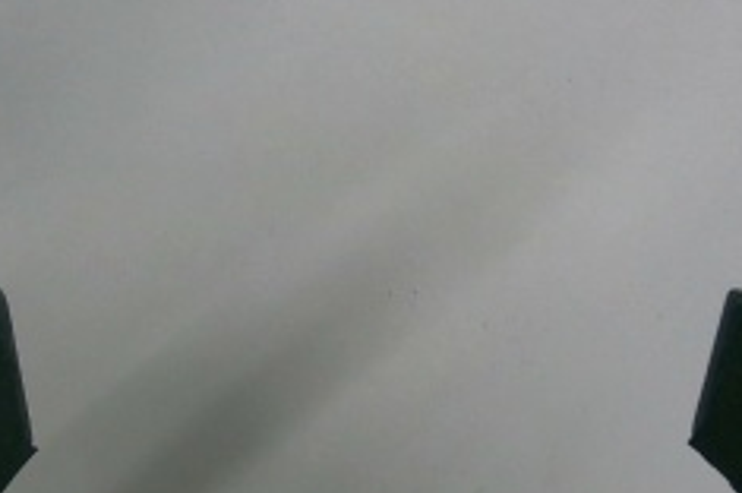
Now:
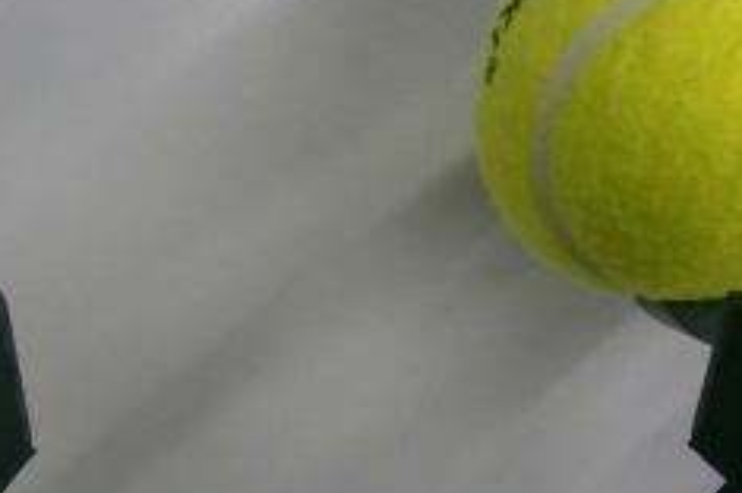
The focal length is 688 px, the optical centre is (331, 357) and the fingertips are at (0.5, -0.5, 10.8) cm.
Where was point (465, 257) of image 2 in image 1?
[496, 270]
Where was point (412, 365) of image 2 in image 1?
[443, 389]
